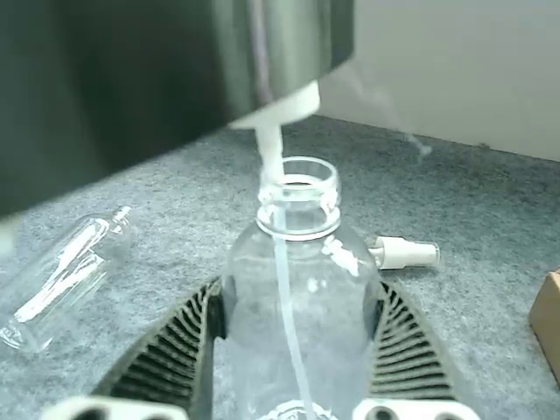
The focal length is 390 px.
Pixel [508, 36] lies at roughly 36.0 cm from the camera.
For pixel [353, 333] versus pixel [437, 150], the deeper object is pixel [437, 150].
From the lens, pixel [463, 110] is about 41.3 cm away.
Pixel [50, 370] lies at roughly 21.9 cm from the camera.
Relative to the camera, pixel [344, 180] sits at a depth of 37.2 cm.
Seen from the camera, pixel [461, 185] lies at a depth of 36.6 cm.
